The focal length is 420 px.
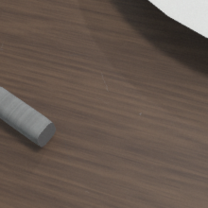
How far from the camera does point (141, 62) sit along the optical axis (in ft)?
0.70

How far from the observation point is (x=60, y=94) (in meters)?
0.21

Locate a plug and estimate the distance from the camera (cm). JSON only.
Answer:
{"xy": [15, 112], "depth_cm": 19.2}

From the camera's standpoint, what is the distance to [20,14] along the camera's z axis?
0.775 feet

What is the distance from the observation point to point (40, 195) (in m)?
0.18
